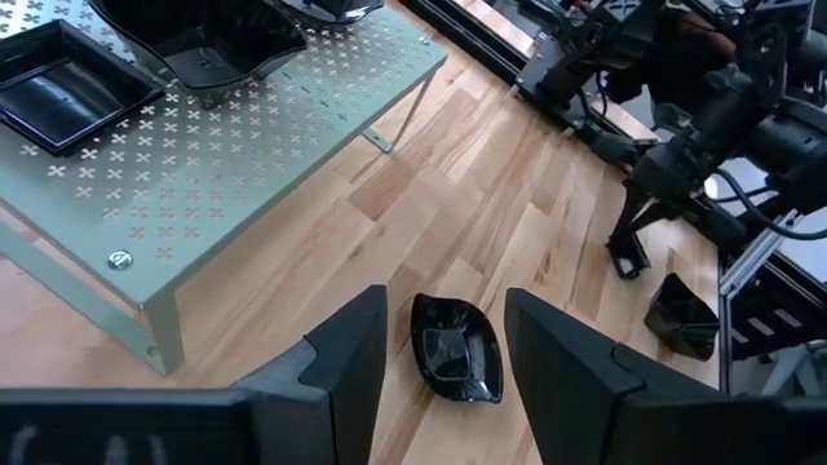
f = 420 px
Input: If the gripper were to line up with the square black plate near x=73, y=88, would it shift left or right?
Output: left
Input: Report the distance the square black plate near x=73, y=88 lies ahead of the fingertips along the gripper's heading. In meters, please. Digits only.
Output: 0.125
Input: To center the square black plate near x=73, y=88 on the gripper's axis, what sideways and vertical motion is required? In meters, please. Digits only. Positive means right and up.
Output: [-0.184, 0.054]
